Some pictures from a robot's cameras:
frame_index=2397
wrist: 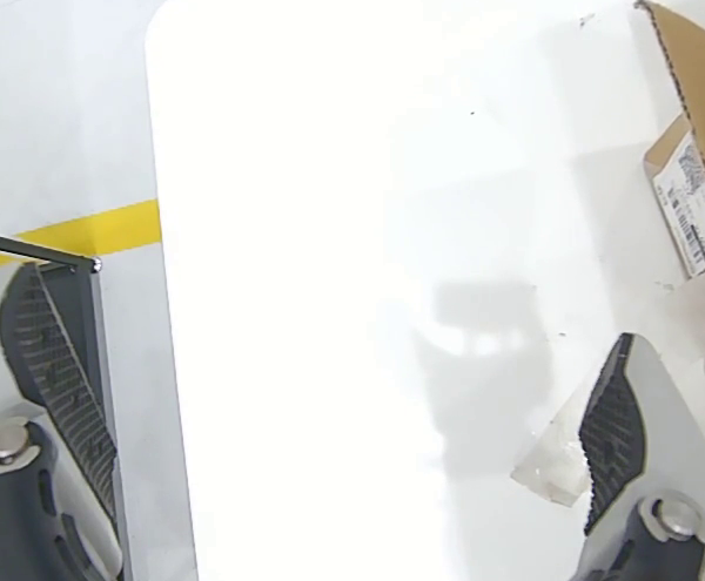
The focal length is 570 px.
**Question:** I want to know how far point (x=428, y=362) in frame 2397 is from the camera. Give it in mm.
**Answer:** Approximately 453 millimeters

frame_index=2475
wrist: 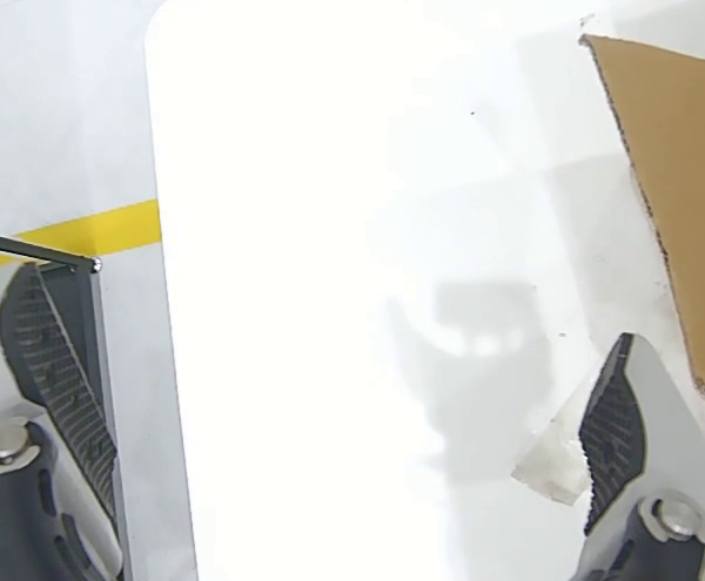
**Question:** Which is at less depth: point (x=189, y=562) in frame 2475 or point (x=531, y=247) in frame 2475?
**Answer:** Point (x=531, y=247) in frame 2475

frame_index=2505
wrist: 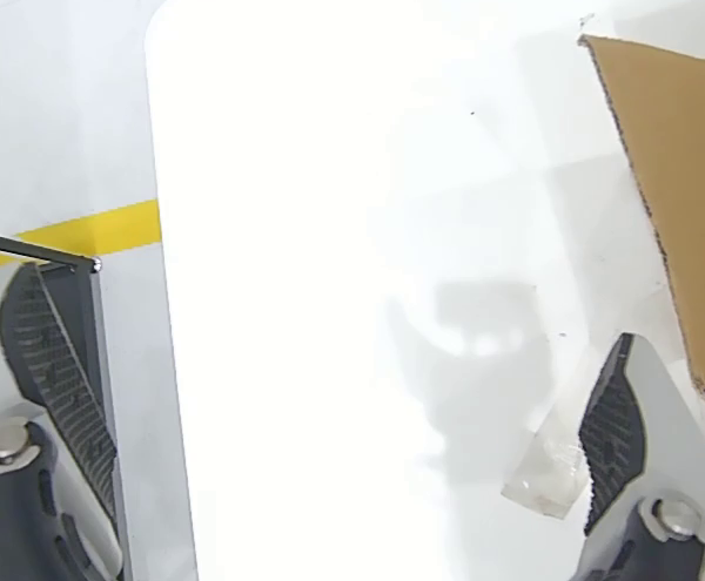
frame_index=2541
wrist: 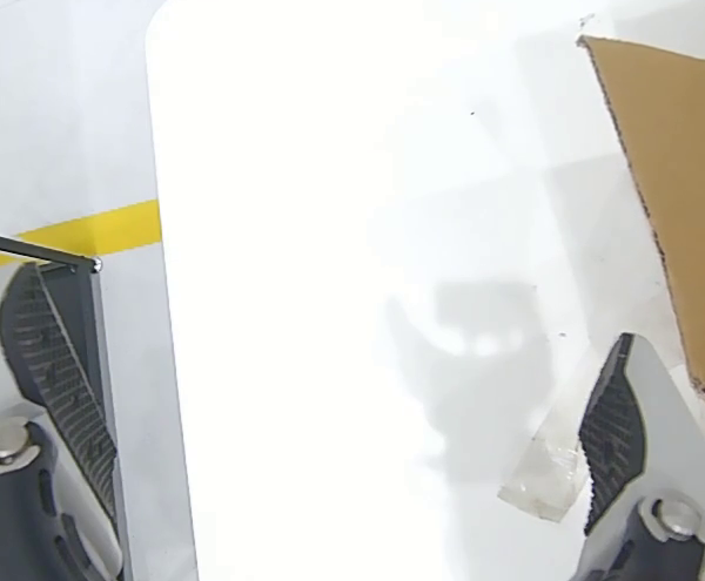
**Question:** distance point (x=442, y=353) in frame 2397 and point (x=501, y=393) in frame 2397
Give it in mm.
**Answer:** Approximately 53 millimeters

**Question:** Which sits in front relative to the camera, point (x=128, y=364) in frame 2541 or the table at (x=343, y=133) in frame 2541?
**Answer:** The table at (x=343, y=133) in frame 2541

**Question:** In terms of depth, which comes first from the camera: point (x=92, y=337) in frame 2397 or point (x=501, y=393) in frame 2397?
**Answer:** Point (x=501, y=393) in frame 2397

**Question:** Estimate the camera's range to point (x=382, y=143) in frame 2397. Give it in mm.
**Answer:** Approximately 480 millimeters

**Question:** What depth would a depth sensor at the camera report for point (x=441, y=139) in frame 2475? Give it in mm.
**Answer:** Approximately 472 millimeters

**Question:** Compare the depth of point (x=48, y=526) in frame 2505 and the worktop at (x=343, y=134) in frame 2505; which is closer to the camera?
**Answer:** Point (x=48, y=526) in frame 2505

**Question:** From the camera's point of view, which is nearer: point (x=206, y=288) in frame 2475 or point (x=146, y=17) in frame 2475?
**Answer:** Point (x=206, y=288) in frame 2475

